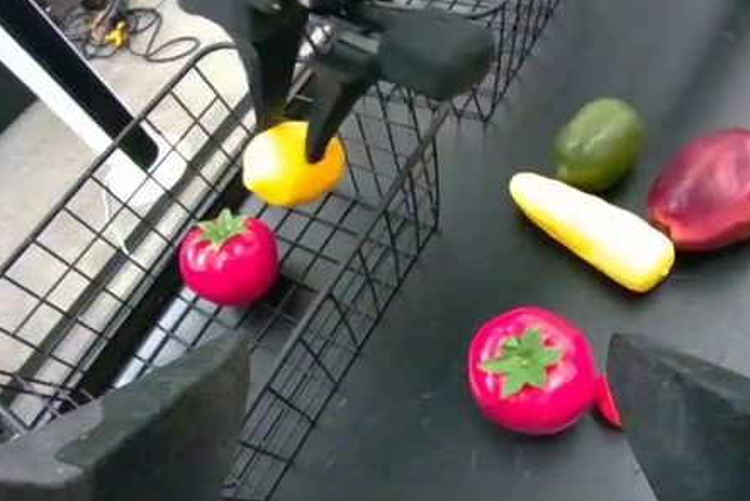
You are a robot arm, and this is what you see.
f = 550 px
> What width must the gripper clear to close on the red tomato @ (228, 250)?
6.8 cm.
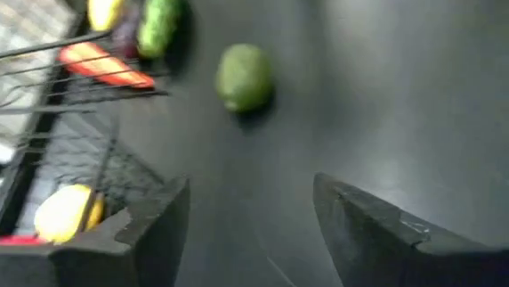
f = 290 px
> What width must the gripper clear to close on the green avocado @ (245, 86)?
5.5 cm.
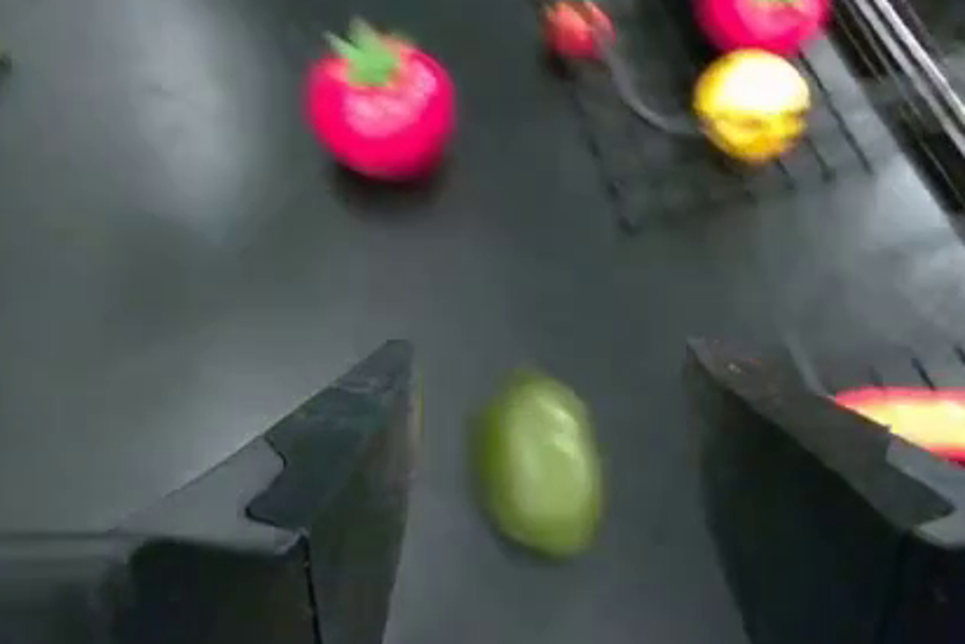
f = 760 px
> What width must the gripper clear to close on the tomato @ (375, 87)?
7.3 cm.
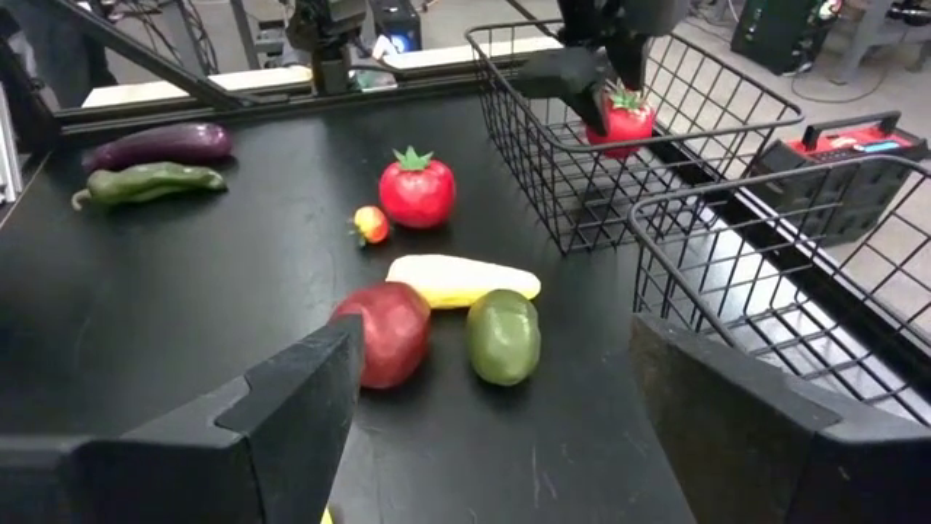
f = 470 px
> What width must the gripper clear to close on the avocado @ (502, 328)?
4.9 cm.
